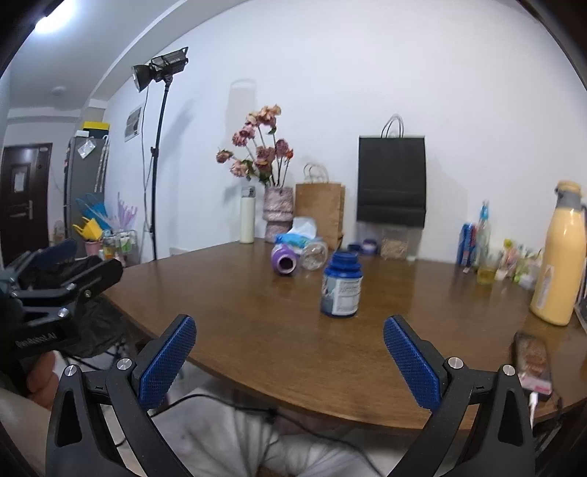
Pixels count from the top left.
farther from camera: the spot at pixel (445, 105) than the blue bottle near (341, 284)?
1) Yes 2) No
1)
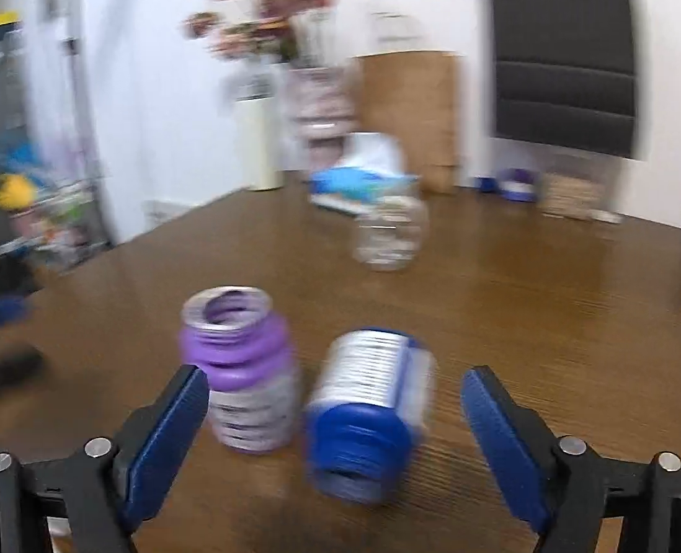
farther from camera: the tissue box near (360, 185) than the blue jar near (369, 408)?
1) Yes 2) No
1)
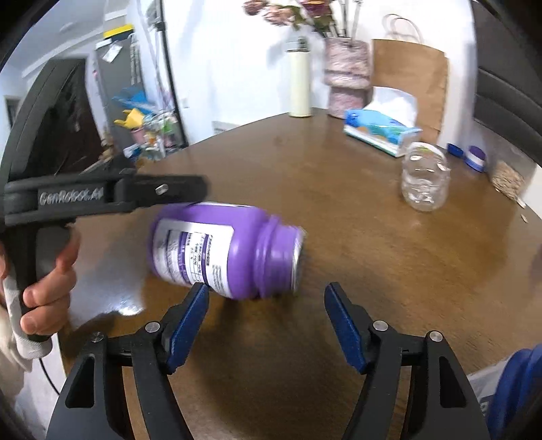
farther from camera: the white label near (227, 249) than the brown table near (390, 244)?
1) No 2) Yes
1)
